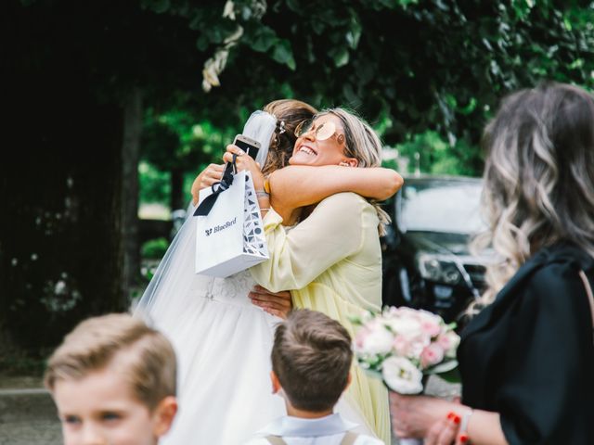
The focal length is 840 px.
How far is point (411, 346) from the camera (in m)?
2.02
